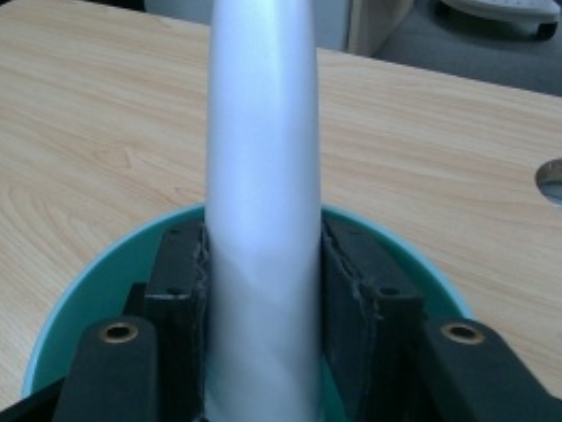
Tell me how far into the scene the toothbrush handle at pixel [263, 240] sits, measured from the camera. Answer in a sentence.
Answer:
It's roughly 4 inches from the lens.
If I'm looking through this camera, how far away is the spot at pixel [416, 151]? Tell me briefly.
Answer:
Depth: 11 inches.
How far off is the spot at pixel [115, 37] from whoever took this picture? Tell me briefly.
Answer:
Looks like 16 inches.
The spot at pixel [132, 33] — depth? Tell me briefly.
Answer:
16 inches from the camera.
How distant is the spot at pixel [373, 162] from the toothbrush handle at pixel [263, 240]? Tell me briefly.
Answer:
roughly 8 inches
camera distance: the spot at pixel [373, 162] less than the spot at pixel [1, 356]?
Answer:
No.
